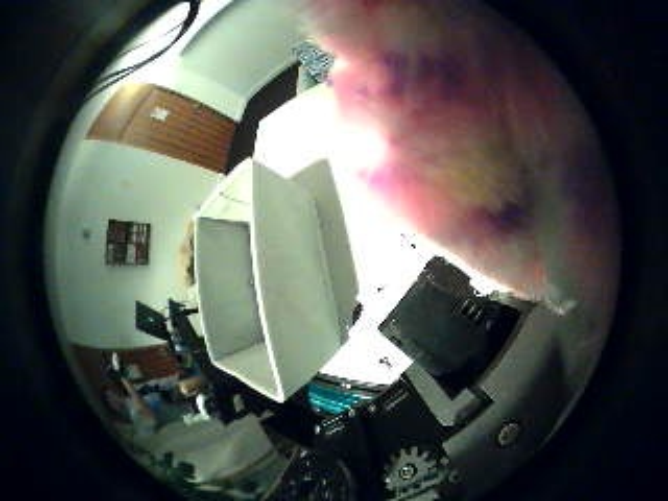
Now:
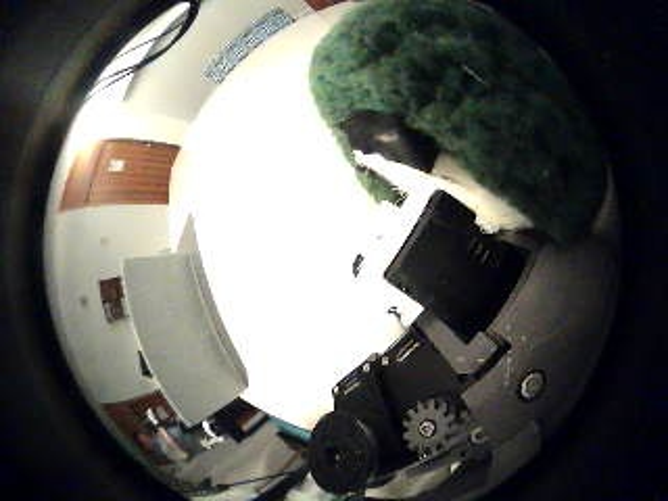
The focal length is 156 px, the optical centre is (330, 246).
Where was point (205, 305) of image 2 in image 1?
[323, 246]
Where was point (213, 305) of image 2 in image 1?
[345, 244]
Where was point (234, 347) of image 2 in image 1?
[360, 290]
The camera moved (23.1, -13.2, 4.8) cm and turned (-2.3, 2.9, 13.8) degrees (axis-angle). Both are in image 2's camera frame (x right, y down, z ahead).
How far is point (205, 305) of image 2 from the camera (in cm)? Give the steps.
Match in image 1: (323, 246)
Lens distortion: too large to triangulate
Depth by eye ≈ 25.9 cm
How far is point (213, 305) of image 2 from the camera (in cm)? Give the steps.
Match in image 1: (345, 244)
Lens distortion: too large to triangulate
Depth by eye ≈ 24.1 cm
